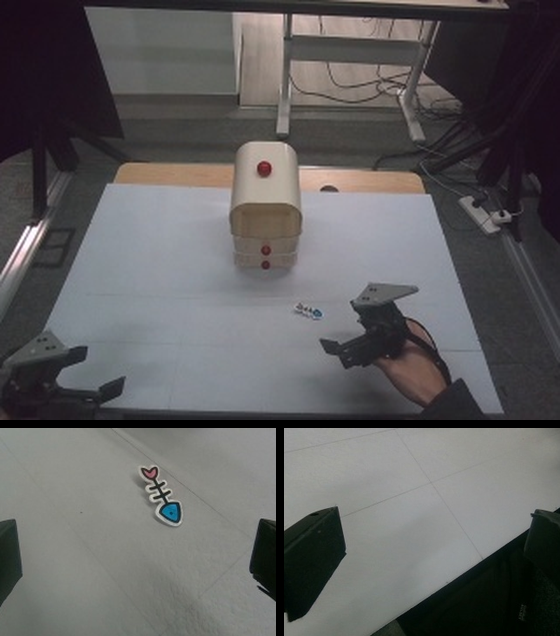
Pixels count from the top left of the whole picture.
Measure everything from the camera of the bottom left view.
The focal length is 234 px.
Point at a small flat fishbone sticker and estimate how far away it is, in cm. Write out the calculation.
Pixel: (160, 496)
Edge pixels: (150, 466), (174, 526)
Size in pixels = sqrt((174 - 150)^2 + (526 - 466)^2) = 65 px
Actual size ≈ 5.4 cm
Distance from the camera = focal length * actual size / size in pixels = 234 * 5.4 / 65 = 19.4 cm
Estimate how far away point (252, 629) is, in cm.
14.0
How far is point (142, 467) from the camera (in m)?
0.194
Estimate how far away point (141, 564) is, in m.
0.167
